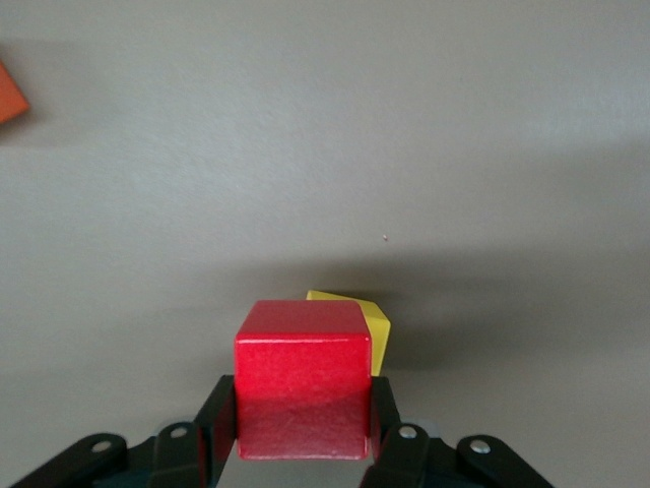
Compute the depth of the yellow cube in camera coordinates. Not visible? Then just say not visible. 22.8cm
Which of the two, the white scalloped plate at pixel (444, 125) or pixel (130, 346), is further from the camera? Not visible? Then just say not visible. not visible
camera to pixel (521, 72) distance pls 25.8cm
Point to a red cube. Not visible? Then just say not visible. (303, 379)
